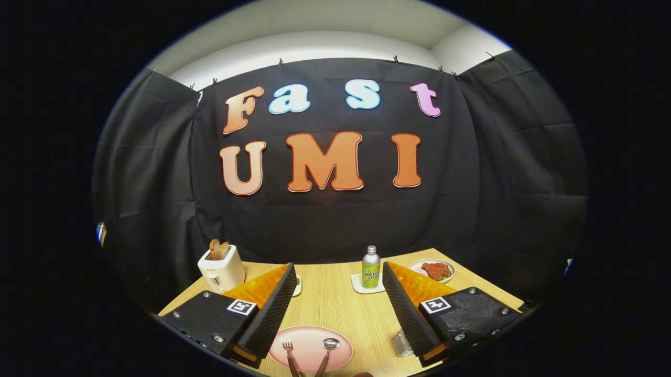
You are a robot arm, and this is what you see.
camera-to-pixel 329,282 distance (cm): 58
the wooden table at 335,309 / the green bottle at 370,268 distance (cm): 19
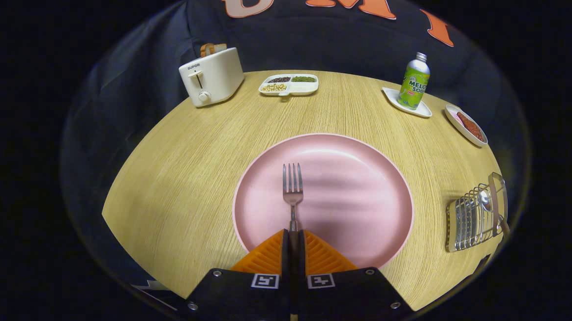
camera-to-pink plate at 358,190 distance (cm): 18
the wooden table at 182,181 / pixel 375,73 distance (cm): 74
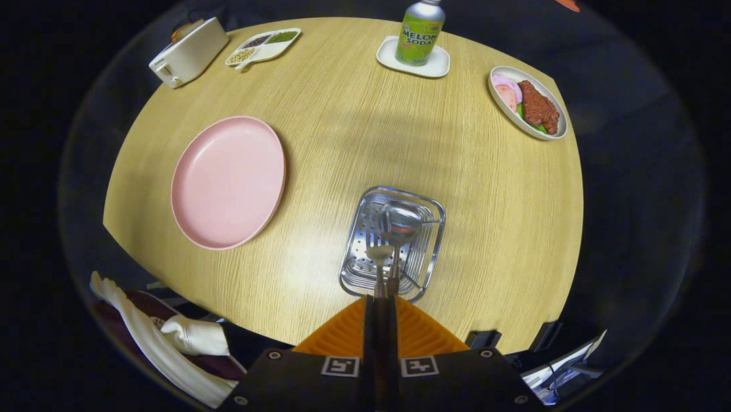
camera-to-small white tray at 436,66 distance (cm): 32
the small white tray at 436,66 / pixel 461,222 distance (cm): 32
